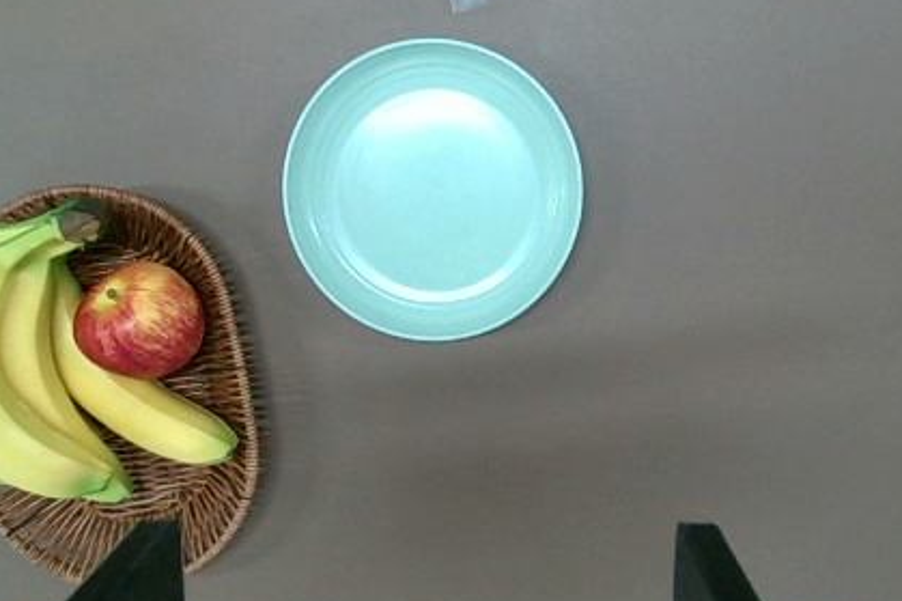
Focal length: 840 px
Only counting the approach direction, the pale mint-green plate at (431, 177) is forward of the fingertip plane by 0.407 metres.
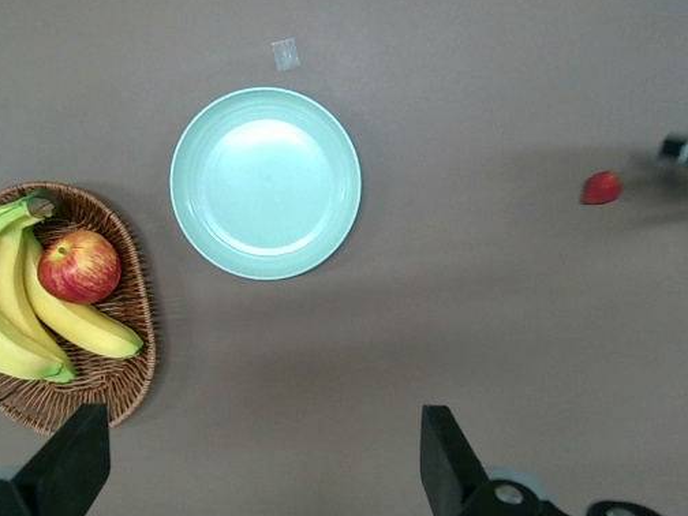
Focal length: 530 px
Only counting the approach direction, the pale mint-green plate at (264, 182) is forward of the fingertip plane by 0.406 metres.
